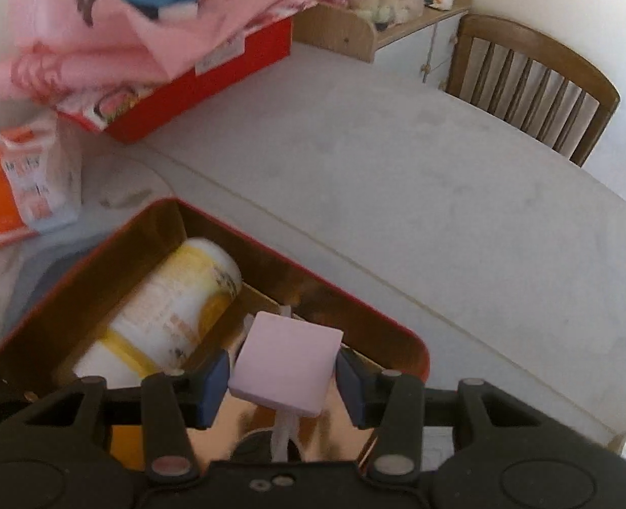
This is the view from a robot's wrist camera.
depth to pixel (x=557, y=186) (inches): 14
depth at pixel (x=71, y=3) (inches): 8
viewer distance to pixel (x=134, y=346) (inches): 7
